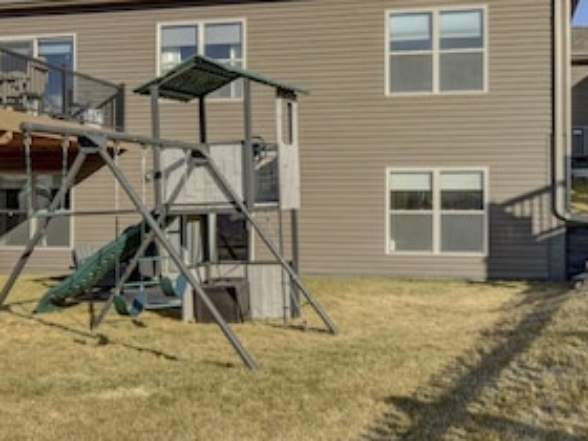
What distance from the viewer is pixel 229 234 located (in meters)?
13.5

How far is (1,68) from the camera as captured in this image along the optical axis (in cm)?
1367

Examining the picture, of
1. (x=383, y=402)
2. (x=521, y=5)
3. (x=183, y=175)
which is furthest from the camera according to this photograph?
(x=521, y=5)

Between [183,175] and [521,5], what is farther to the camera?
[521,5]

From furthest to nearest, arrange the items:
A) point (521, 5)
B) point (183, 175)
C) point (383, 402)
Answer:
point (521, 5) > point (183, 175) > point (383, 402)

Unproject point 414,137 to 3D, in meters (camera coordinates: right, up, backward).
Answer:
(2.20, 1.53, -13.41)

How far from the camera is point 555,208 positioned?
42.5 ft

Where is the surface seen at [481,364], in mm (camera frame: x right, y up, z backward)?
(1674, -1268, -6718)

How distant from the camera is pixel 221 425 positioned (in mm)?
5487

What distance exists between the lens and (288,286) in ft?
32.9

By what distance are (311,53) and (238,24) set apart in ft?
5.22

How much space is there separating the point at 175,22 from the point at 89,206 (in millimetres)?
4164

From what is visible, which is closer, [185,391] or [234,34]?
[185,391]

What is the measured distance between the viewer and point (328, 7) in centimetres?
1363

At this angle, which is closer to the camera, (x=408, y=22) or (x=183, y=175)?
(x=183, y=175)

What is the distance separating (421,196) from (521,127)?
2.15m

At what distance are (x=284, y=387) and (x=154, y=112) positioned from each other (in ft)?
15.2

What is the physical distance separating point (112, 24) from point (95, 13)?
0.44m

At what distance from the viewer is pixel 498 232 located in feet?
43.1

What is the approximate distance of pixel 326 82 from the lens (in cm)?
1375

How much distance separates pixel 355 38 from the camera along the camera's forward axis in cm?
1355

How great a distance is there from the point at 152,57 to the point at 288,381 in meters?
9.47

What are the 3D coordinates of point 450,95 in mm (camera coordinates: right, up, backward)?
(2821, 2273, -13213)
